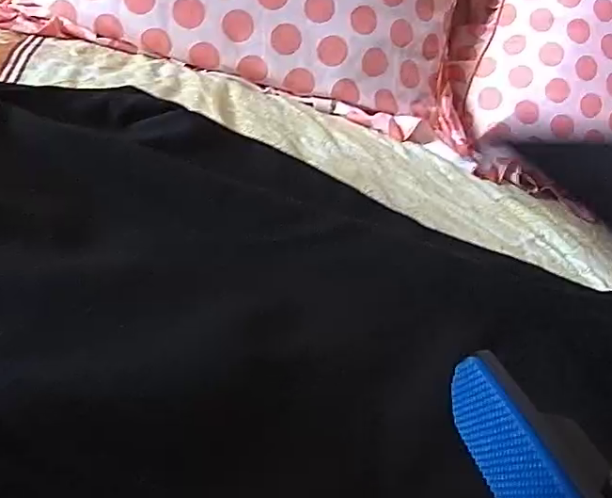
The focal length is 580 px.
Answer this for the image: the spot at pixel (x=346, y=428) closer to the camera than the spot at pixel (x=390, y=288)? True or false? true
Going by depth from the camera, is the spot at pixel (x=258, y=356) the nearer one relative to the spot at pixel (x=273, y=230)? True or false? true
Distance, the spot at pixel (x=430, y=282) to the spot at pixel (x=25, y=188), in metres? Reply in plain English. The distance from the spot at pixel (x=430, y=282) to the spot at pixel (x=25, y=188) is 0.200 meters.
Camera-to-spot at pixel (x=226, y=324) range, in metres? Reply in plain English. The spot at pixel (x=226, y=324) is at a depth of 0.201 meters.
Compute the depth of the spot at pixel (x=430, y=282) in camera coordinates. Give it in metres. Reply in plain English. The spot at pixel (x=430, y=282) sits 0.296 meters from the camera.
